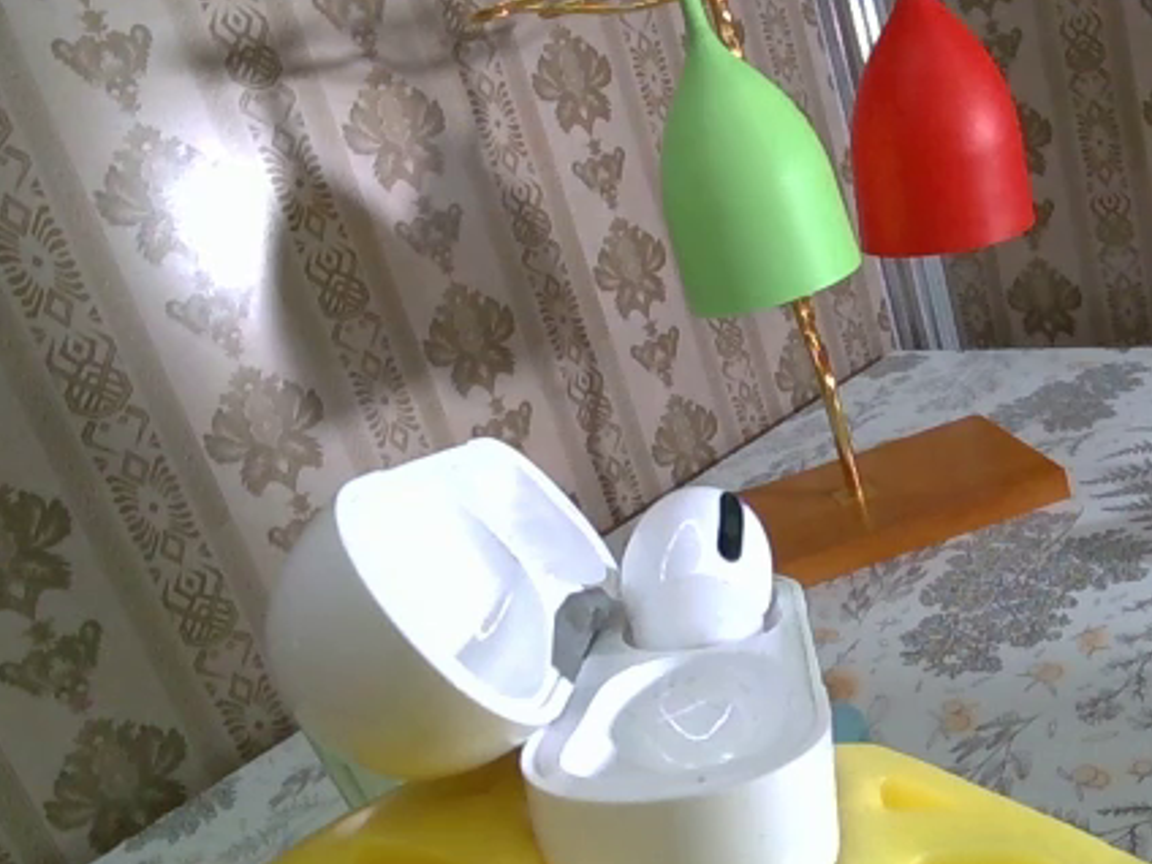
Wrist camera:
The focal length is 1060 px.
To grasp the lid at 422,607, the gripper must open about 20 millimetres.
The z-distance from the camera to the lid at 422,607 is 69 millimetres.
